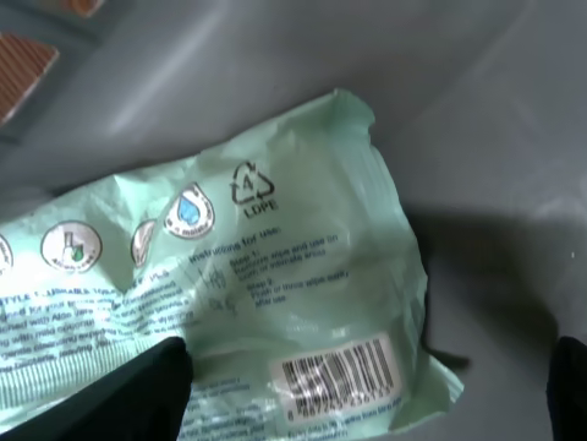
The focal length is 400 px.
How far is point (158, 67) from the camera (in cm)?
10.3
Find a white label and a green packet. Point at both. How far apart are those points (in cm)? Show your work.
White label: at (340, 379), depth ≈ 8.8 cm
Green packet: at (236, 249), depth ≈ 9.1 cm
Difference across the image ≈ 3.7 cm
Depth difference = 9.1 - 8.8 = 0.3 cm
Straight-line distance = √(difference across the image² + depth difference²) = √(3.7² + 0.3²) = 3.7 cm
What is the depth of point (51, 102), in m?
0.100
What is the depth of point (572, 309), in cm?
9.7
